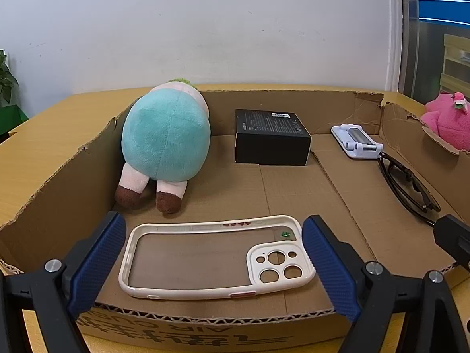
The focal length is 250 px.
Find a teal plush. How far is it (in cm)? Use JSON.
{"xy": [166, 135], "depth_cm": 21.9}
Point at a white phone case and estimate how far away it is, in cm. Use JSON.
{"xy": [216, 257], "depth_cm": 18.7}
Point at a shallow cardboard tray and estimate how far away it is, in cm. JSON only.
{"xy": [53, 190], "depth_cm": 15.1}
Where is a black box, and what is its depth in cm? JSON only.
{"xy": [270, 135], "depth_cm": 30.1}
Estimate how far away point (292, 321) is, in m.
0.080
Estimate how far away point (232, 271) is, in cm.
17.3
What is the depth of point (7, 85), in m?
0.759
